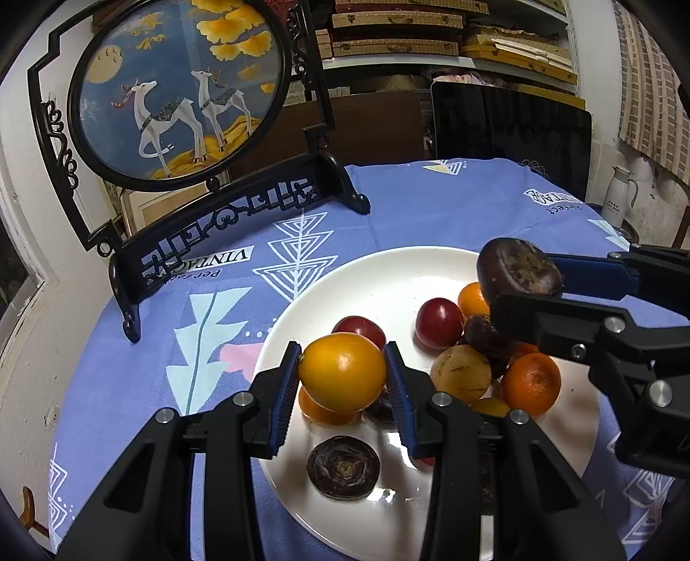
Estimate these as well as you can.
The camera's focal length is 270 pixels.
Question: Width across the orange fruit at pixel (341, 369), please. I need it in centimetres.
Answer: 3.6 cm.

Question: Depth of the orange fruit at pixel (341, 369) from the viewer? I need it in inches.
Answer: 3.9 in.

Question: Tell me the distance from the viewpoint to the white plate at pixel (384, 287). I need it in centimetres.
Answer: 24.0 cm.

